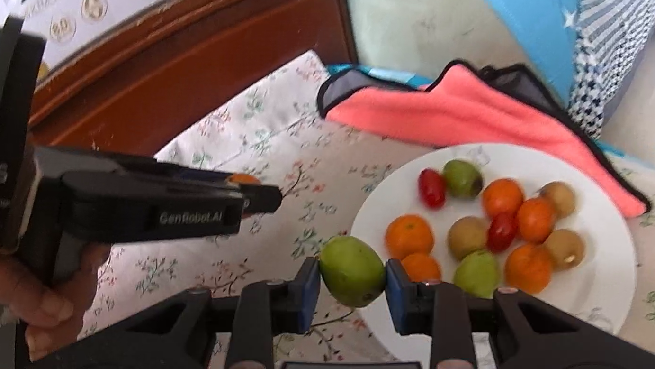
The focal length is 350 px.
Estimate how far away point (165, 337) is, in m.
0.061
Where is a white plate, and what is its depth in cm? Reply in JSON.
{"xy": [596, 291], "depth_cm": 17.6}
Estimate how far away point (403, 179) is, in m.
0.280
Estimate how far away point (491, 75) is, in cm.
29.8
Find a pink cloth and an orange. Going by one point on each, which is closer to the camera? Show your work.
Pink cloth: pixel (462, 109), depth ≈ 30.9 cm
Orange: pixel (408, 235), depth ≈ 22.0 cm
Depths: 22.0 < 30.9
Closer to the camera: orange
